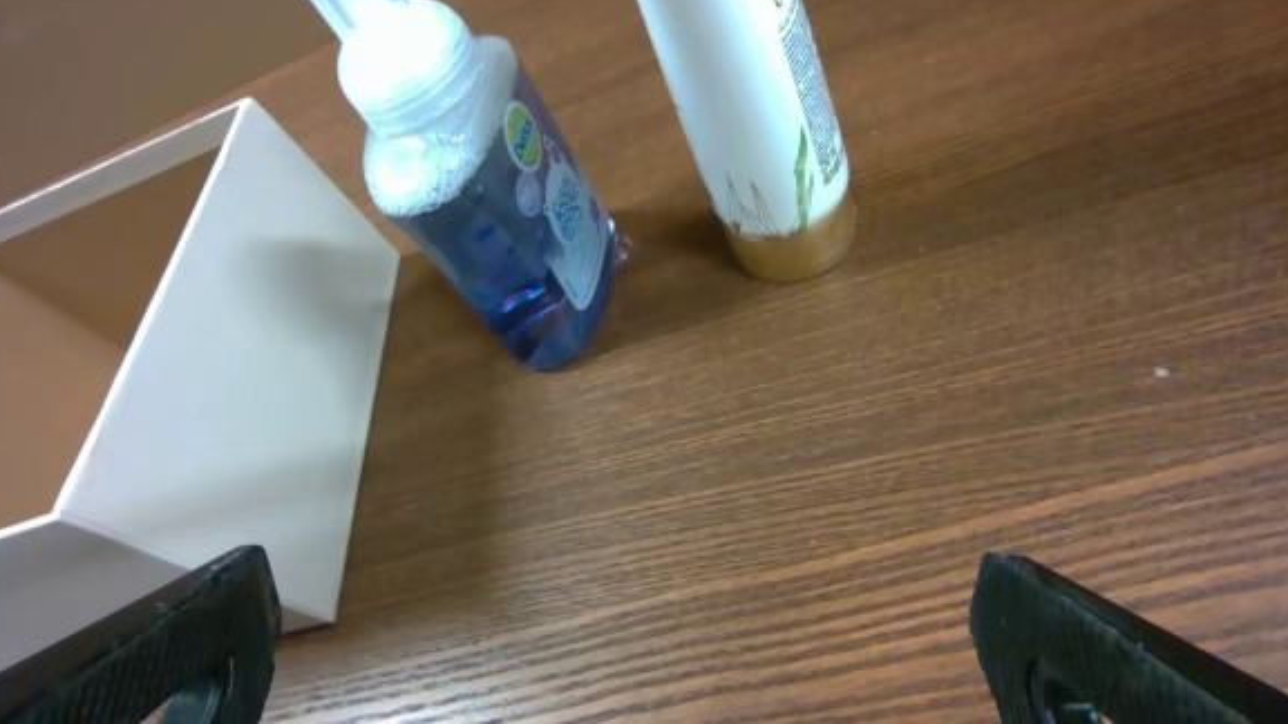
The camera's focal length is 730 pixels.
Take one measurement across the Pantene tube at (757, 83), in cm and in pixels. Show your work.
Actual span ≈ 4.3 cm
Opposite edges: (678, 109), (818, 63)
Span in the image = sqrt((818 - 678)^2 + (109 - 63)^2) = 147 px
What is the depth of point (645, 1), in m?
0.196
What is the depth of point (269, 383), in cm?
25.1
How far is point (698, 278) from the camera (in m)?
0.288
